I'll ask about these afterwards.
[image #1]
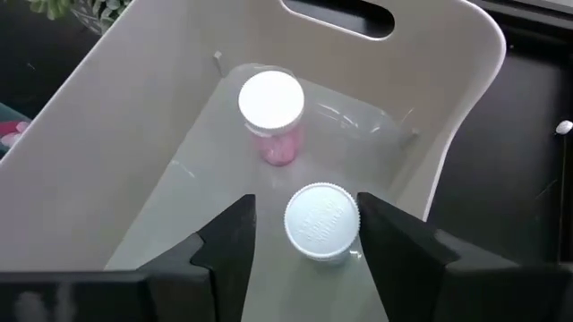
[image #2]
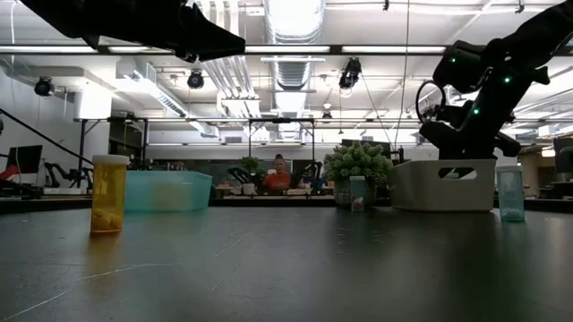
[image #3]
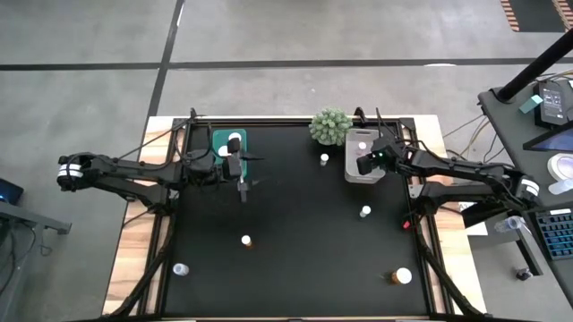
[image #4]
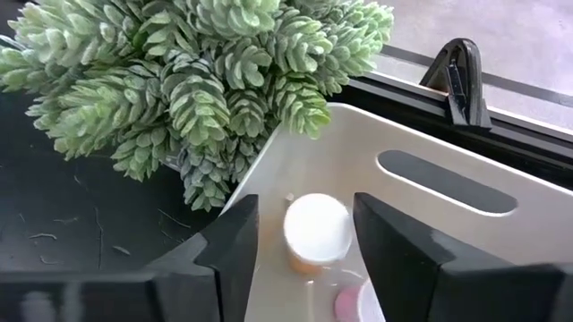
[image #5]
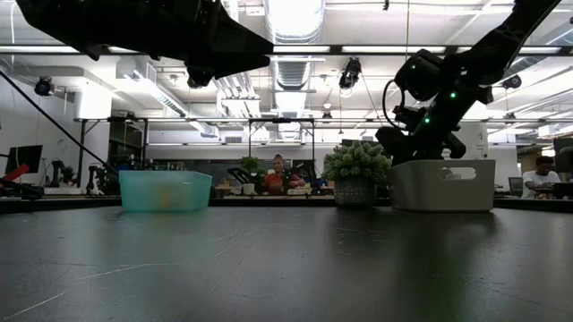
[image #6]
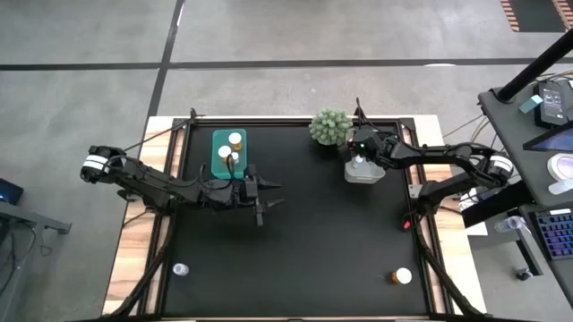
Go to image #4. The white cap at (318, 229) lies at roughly 0.10m from the camera.
